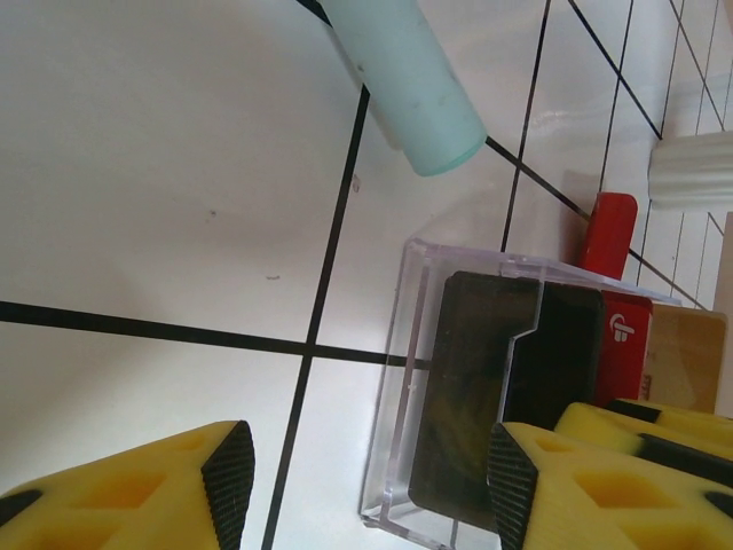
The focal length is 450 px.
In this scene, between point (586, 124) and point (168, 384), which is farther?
point (586, 124)

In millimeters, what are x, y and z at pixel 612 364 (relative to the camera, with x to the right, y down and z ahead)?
(96, 34, 174)

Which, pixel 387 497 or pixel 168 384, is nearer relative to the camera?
pixel 168 384

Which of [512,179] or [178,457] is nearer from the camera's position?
[178,457]

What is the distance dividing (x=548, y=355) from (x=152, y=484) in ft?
0.43

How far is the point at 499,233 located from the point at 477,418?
90 millimetres

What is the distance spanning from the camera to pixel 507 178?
21.2 cm

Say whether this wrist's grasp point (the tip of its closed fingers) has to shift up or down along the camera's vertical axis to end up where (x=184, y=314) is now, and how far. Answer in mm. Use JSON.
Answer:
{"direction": "up", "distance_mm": 25}

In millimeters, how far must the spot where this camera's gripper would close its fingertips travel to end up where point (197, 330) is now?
55

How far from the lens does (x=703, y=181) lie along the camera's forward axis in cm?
32.3

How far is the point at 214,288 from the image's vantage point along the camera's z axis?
4.72 inches

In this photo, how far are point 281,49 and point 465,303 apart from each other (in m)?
0.11

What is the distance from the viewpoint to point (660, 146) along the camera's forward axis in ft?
1.14

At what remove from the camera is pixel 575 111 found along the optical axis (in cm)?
25.4

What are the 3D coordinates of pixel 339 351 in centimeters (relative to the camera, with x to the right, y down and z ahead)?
(-0.8, 2.4, 15.1)

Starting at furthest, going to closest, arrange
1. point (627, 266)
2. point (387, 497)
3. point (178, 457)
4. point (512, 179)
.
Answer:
point (627, 266) > point (512, 179) > point (387, 497) > point (178, 457)

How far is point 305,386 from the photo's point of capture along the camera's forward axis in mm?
143

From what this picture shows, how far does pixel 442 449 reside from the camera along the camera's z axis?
167 millimetres

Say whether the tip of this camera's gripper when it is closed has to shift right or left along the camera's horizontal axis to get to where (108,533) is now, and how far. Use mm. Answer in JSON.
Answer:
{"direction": "left", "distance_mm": 34}

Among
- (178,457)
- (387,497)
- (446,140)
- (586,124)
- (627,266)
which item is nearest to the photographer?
(178,457)

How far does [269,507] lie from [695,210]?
372 mm

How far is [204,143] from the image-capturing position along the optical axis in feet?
0.38

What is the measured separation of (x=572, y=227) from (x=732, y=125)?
0.44m

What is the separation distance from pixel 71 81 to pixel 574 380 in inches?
6.59

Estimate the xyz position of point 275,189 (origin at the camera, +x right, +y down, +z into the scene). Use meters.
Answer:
(-0.025, -0.025, 0.130)

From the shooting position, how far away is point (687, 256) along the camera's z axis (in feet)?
1.47

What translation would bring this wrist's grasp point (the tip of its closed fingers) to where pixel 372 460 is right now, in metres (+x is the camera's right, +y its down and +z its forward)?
(0.002, 0.033, 0.072)
